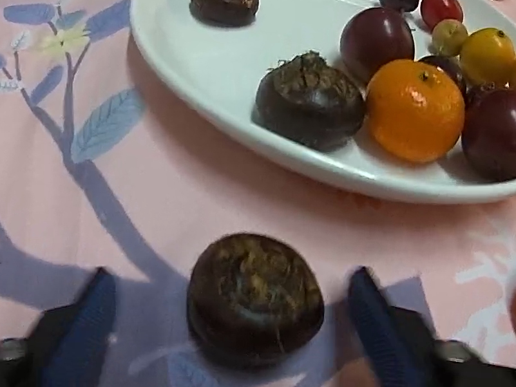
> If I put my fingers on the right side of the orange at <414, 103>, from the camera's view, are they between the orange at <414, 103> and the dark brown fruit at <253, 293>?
no
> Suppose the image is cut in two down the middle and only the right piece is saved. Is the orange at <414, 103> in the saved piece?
yes
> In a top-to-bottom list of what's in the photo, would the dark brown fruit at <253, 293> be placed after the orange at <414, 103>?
yes
